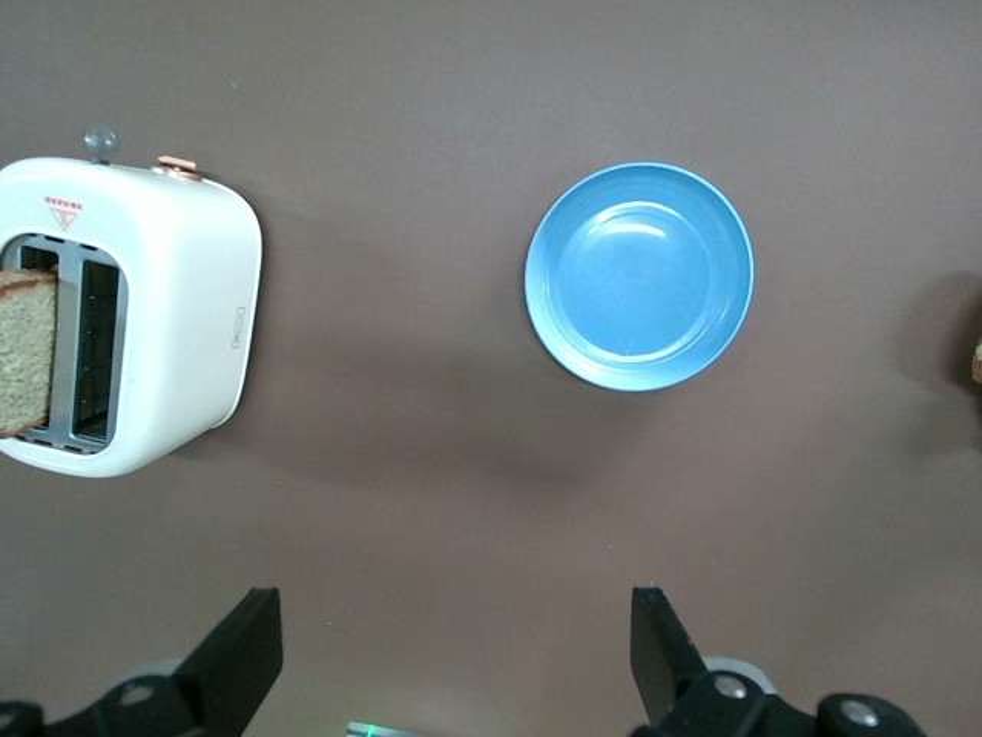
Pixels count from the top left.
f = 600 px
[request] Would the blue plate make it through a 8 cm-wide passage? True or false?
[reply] False.
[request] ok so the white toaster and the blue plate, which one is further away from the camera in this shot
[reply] The blue plate.
